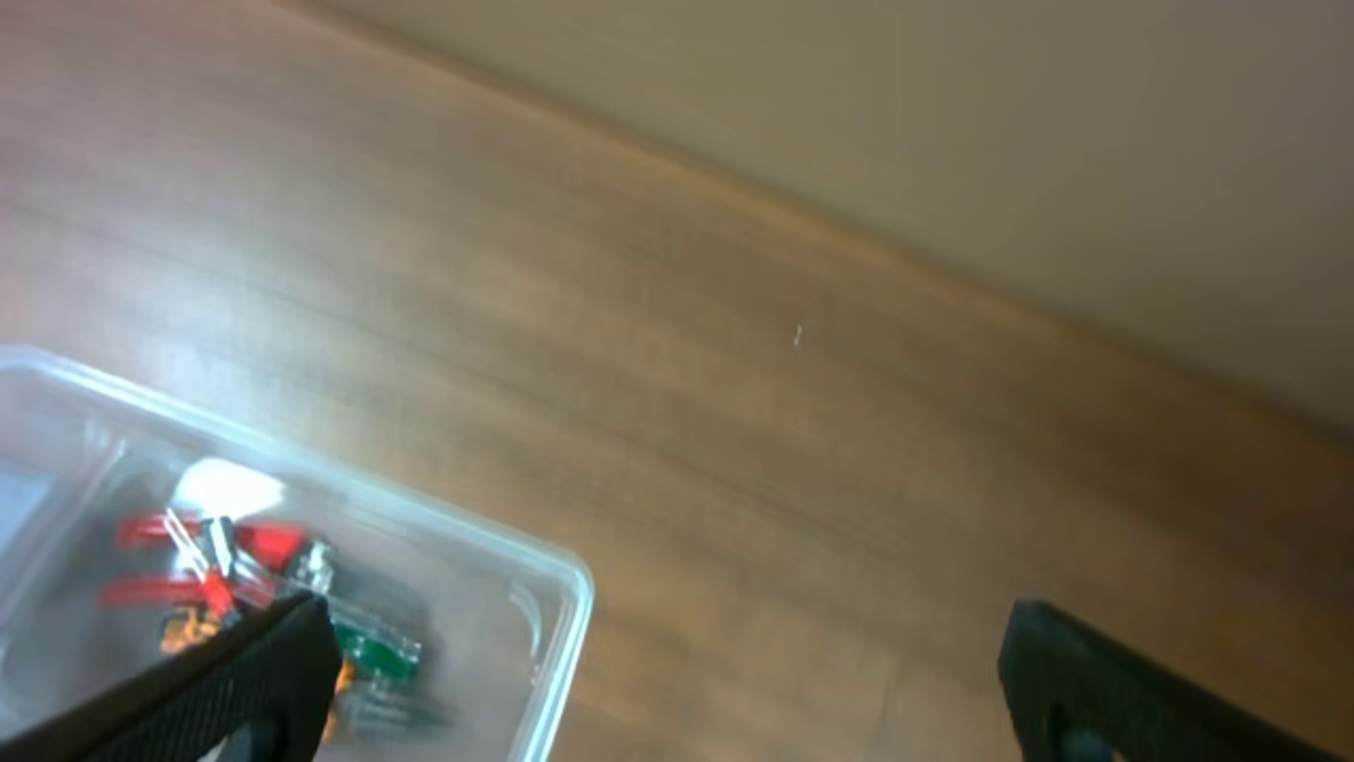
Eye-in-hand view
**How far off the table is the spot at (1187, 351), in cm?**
about 3.7 centimetres

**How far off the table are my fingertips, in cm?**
about 33.4 centimetres

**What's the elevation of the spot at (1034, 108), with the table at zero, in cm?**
about 17.2 centimetres

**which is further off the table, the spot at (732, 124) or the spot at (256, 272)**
the spot at (732, 124)

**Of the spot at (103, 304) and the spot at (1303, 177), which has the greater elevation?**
the spot at (1303, 177)

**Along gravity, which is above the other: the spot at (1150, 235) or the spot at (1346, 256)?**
the spot at (1346, 256)

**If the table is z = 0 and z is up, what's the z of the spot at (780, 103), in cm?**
about 10.2 centimetres

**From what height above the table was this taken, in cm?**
about 43.4 centimetres

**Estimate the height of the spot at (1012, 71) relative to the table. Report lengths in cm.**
about 18.8 centimetres

